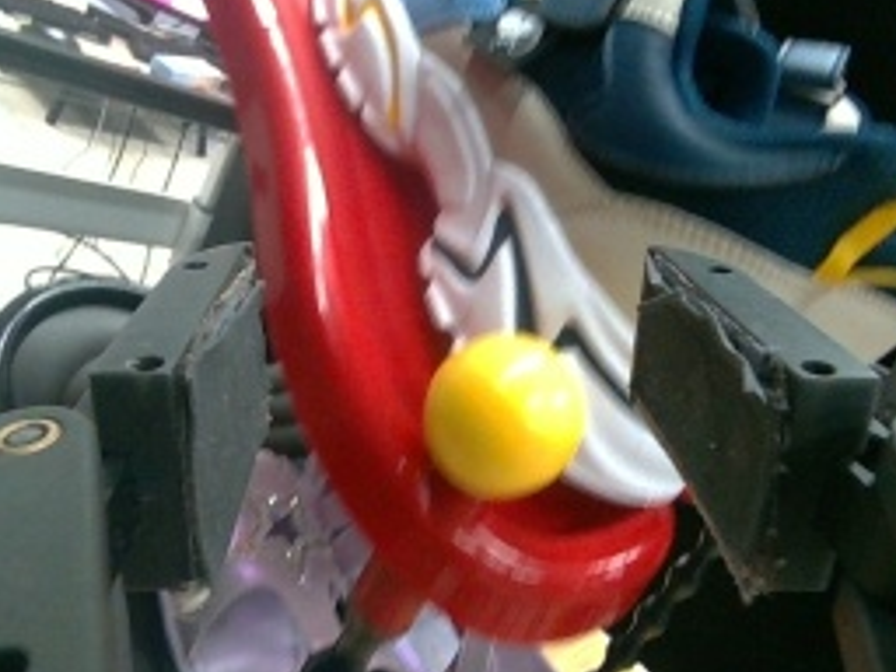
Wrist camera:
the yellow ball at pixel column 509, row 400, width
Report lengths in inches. approximately 1.2 inches
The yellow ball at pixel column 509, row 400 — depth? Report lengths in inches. approximately 5.6 inches
